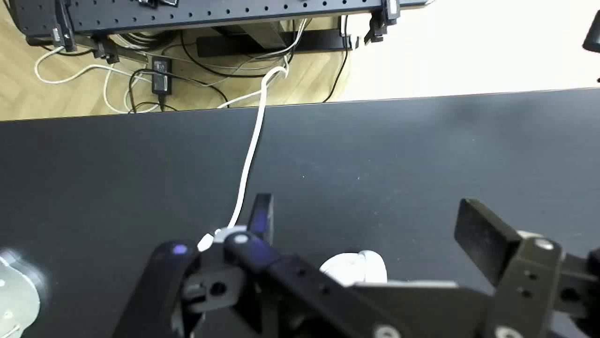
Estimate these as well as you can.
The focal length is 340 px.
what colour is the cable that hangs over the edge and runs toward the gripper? White
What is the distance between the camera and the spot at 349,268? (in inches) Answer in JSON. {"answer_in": 23.7}
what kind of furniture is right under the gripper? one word Table
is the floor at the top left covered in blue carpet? No, it's light wood-look flooring
